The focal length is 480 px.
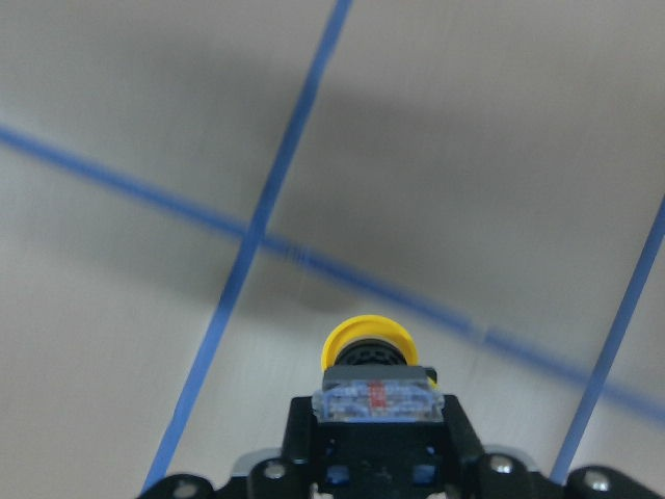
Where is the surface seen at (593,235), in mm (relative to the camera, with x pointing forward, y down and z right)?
(339, -11, 182)

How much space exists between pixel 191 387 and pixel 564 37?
1.227ft

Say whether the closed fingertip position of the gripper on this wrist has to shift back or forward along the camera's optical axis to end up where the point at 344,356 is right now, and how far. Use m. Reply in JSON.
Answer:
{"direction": "forward", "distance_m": 0.032}

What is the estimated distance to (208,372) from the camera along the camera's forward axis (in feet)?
1.06

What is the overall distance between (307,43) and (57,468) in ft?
1.09

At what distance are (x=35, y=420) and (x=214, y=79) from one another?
0.842 ft

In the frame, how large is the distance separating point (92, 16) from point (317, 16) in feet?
0.52

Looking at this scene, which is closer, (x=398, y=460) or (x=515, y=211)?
(x=398, y=460)

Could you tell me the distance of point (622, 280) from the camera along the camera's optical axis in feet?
1.10

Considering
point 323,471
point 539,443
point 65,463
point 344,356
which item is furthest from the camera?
point 539,443

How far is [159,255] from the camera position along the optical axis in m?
0.33

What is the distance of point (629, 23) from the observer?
1.209 ft

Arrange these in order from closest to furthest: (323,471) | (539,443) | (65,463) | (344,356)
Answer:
(323,471)
(344,356)
(65,463)
(539,443)

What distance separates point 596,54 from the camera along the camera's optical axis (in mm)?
368

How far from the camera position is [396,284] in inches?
13.47

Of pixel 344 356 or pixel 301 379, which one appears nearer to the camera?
pixel 344 356

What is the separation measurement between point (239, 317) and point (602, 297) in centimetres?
25.2

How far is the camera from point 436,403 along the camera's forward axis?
0.14 m

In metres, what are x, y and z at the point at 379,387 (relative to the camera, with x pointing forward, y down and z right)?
(0.145, 0.041, 0.013)

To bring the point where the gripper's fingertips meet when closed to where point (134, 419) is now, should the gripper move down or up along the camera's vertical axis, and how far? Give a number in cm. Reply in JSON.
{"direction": "down", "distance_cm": 5.3}

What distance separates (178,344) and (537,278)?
25.2cm

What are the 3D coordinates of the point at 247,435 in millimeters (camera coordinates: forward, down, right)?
(323, 123, -59)

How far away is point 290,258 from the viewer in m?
0.34

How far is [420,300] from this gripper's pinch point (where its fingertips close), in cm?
18.9

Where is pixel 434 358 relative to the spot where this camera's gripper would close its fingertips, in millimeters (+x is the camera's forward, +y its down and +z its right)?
(179, 18, 58)

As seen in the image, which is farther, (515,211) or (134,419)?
(515,211)

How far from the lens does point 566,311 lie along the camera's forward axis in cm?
33.8
